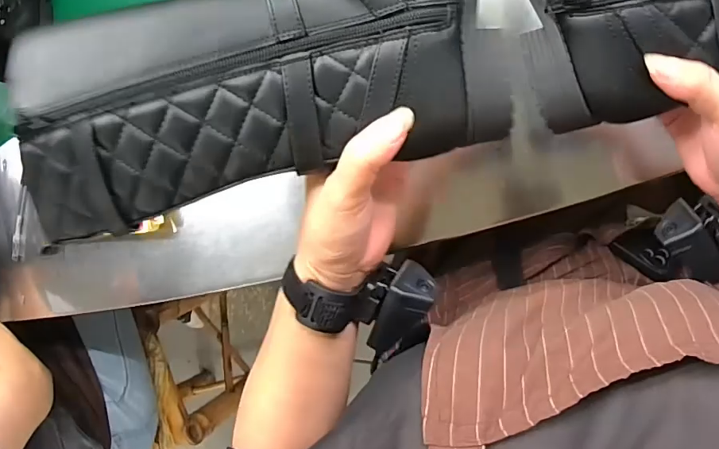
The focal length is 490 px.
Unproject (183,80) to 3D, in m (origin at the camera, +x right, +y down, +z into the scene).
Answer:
(-0.097, -0.071, 0.240)

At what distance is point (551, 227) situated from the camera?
0.41 metres

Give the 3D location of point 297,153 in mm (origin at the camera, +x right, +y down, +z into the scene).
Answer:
(-33, -36, 253)

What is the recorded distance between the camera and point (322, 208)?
10.60 inches

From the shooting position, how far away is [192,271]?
1.501 feet

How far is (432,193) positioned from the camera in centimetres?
47.1

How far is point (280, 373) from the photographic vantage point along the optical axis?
33.4 centimetres

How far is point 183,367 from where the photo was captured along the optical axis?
1.33 meters

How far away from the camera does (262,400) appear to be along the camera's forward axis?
1.135ft

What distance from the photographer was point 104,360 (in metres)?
0.72

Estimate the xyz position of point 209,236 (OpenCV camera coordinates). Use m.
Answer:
(-0.142, 0.015, 0.445)

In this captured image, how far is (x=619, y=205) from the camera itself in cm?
40.5
